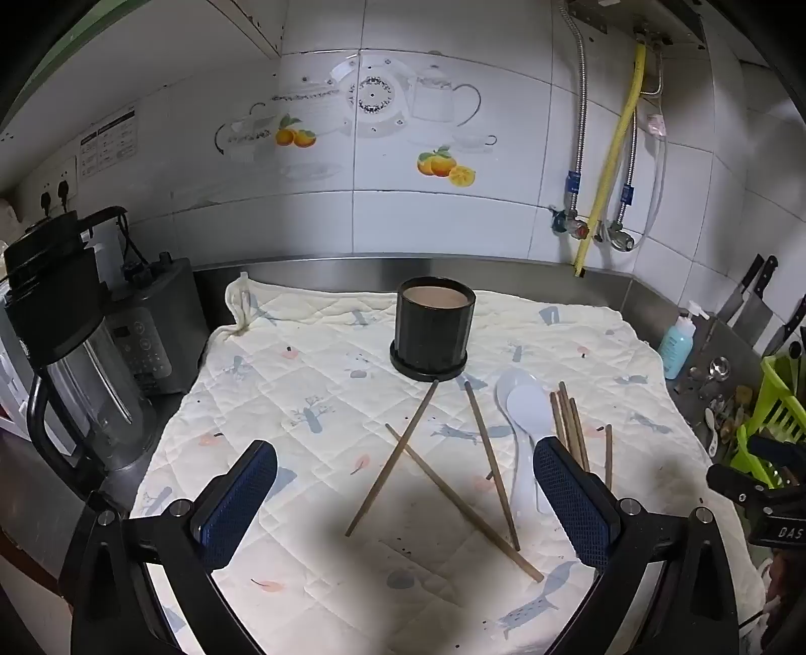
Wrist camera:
Of the wooden chopstick at (477, 412) and the thin wooden stick at (429, 471), the lower depth value goes to the thin wooden stick.
Taking depth into account, the thin wooden stick at (429, 471) and the wooden chopstick at (477, 412) are 10.7 centimetres apart.
The width of the black round holder at (421, 317) is 9.6 centimetres.
The image puts the black round holder at (421, 317) at a depth of 37.0 centimetres.
In the real world, the longest dimension of the black round holder at (421, 317) is about 15.2 centimetres.
